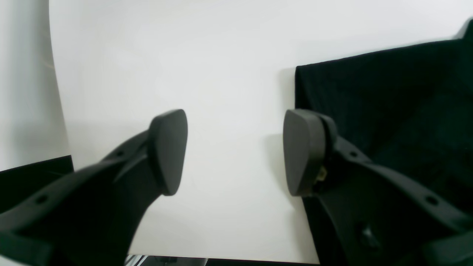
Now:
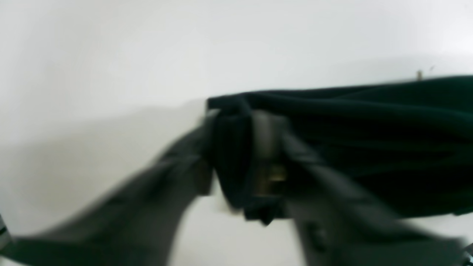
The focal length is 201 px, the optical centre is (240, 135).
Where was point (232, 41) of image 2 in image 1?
[264, 64]
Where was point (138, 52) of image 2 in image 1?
[202, 67]
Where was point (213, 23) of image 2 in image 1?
[253, 52]
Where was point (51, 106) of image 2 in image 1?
[140, 99]
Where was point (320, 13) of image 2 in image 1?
[326, 47]
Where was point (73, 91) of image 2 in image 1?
[156, 90]
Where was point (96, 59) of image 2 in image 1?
[174, 71]
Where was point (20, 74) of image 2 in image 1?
[126, 77]
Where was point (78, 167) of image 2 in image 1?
hidden
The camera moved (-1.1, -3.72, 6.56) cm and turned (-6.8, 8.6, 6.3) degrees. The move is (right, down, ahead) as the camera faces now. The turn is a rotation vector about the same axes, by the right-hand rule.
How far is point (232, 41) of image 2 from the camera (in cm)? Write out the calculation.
In image 1: (264, 64)
Lens distortion: small
Without the rotation = (264, 64) rotated by (6.8, -8.6, -6.3) degrees = (225, 36)
Parallax in x = 225 - 232 = -7 px, too small to triangulate
Estimated depth ≈ 15.8 cm
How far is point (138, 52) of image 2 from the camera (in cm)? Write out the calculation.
In image 1: (202, 67)
Lens distortion: small
Without the rotation = (202, 67) rotated by (6.8, -8.6, -6.3) degrees = (157, 42)
Parallax in x = 157 - 138 = 19 px
Pixels from centre = 157 - 240 = -83 px
Depth = (focal length · move right - pixels from centre · move ahead) / parallax = (201 · (-1.1) - (-83) · 6.56) / 19 = (-221.1 - (-544.48)) / 19 = 323.38 / 19 = 17.0 cm
